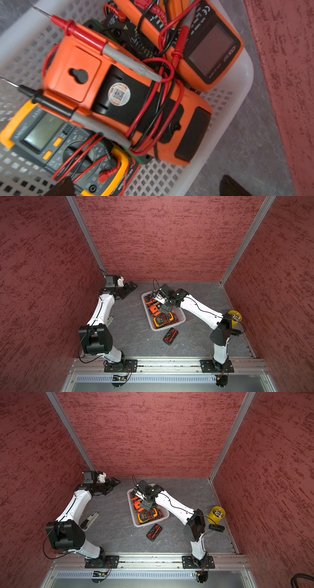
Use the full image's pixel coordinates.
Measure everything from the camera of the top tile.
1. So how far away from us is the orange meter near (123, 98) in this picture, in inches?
5.4 in
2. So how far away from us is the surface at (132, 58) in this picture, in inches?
5.5 in
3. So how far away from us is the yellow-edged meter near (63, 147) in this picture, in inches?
6.6 in
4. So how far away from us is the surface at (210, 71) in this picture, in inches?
7.3 in
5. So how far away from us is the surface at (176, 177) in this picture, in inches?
9.1 in
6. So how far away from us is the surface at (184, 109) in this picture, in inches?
6.0 in
